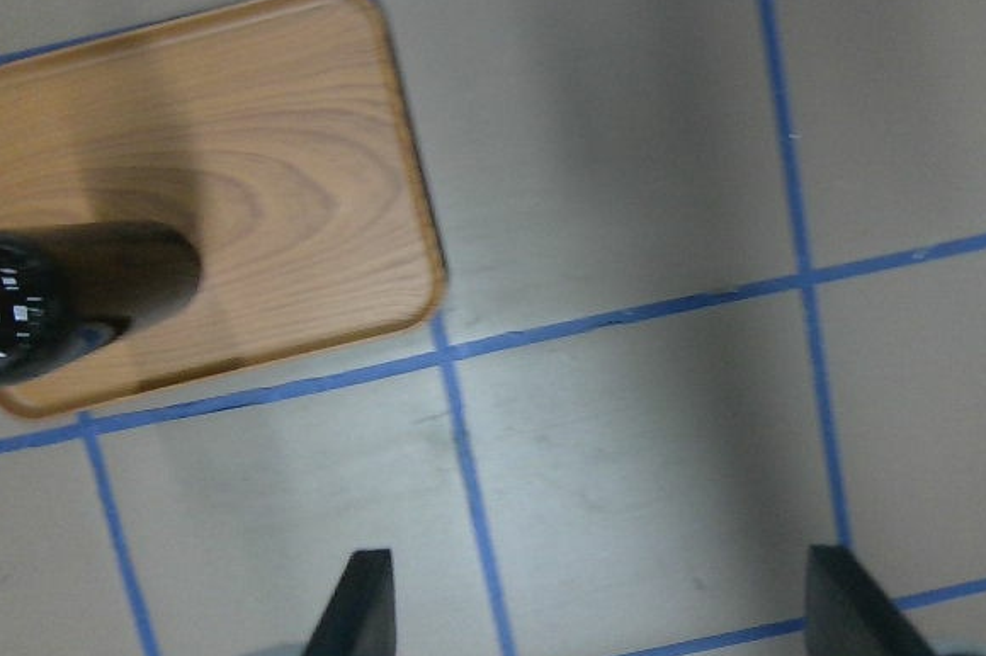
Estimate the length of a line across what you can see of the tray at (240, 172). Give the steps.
Actual size ≈ 22.3 cm
Opposite edges: (145, 30), (228, 371)
Apparent size = √((228 - 145)² + (371 - 30)²) = 351 px
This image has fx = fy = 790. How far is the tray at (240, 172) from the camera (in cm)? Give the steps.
Distance = focal length · actual size / apparent size = 790 · 22.3 / 351 = 50.2 cm
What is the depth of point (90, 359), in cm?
51.8
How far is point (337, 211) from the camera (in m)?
0.508
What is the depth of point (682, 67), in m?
0.504
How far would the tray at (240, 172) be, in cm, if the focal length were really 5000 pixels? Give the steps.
Distance = focal length · actual size / apparent size = 5000 · 22.3 / 351 = 317.7 cm
